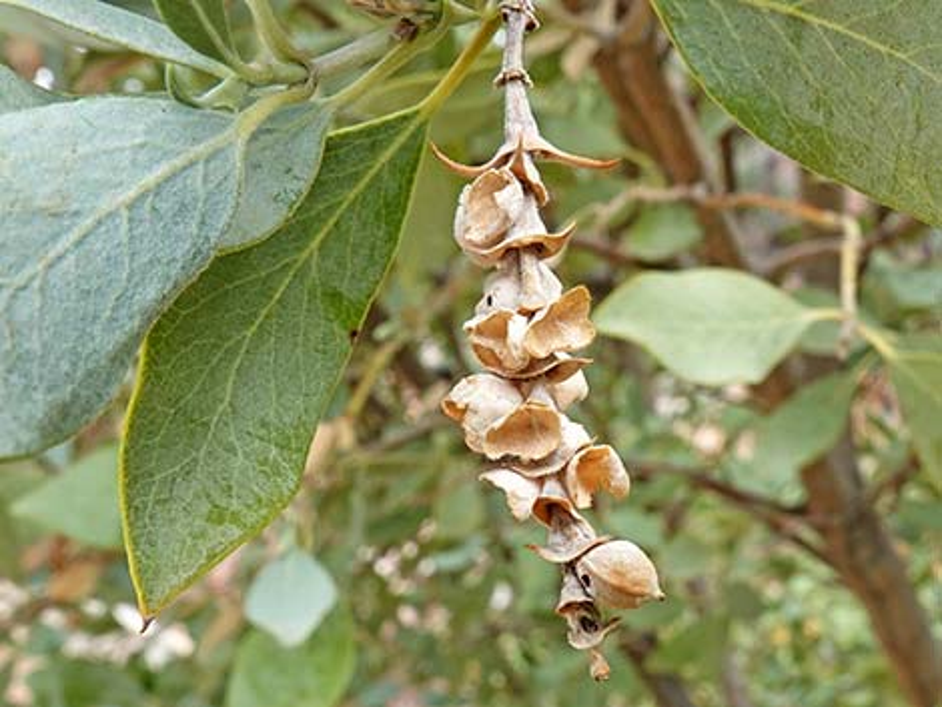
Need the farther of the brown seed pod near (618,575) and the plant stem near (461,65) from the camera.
plant stem
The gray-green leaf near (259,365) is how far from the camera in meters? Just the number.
0.239
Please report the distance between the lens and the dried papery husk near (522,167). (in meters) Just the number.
0.212
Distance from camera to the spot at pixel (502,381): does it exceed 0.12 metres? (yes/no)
Yes
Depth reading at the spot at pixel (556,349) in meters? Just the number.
0.203
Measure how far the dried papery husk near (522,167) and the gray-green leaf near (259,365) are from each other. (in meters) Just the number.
0.044
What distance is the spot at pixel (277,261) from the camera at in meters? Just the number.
0.245
